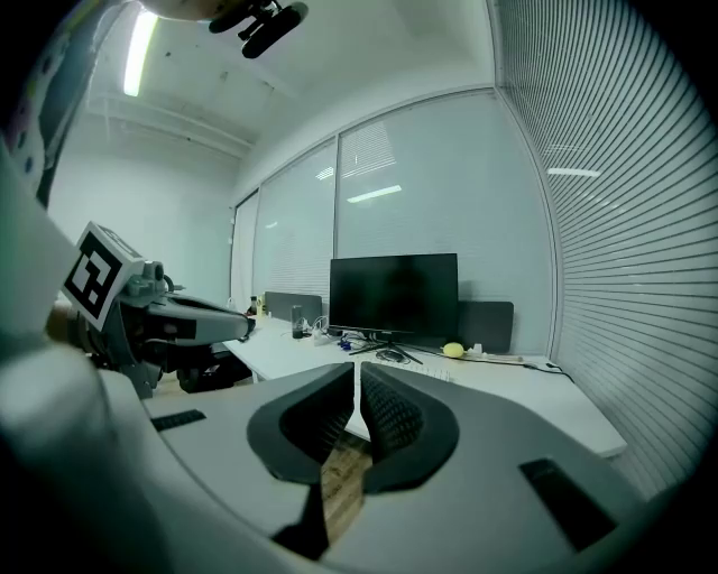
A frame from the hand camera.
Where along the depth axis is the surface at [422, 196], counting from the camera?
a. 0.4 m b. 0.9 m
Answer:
b
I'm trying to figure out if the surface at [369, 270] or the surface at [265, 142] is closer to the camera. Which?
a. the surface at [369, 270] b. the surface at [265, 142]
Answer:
a
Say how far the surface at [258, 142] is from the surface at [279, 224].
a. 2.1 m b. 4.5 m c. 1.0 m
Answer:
a
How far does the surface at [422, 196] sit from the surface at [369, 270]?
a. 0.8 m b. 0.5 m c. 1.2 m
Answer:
b
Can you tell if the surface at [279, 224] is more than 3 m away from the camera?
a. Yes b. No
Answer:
b
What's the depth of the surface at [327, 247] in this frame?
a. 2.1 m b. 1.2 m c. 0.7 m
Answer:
b
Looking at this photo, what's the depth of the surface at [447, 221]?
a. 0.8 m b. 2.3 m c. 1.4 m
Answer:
a
